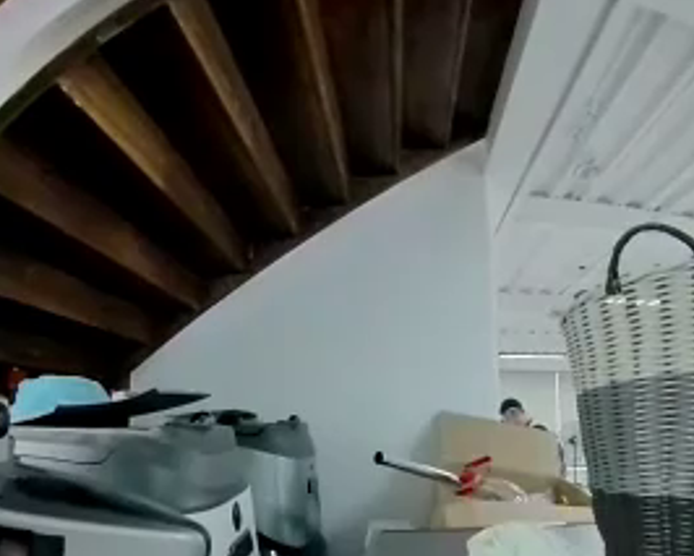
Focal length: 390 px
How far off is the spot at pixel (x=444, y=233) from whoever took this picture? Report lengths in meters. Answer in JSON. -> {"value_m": 1.93}
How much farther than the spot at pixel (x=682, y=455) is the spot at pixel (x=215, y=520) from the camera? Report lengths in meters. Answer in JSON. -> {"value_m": 0.18}
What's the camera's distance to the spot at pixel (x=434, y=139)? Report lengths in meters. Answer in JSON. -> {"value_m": 1.92}
